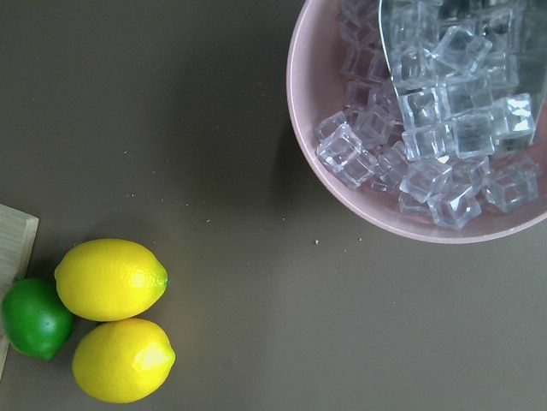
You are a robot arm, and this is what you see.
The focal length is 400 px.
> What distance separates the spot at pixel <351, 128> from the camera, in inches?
11.6 inches
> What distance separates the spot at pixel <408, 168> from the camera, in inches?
10.4 inches
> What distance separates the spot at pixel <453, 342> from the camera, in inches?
13.4 inches
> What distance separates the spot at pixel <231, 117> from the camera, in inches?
13.7 inches
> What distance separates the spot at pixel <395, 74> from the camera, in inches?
9.9 inches
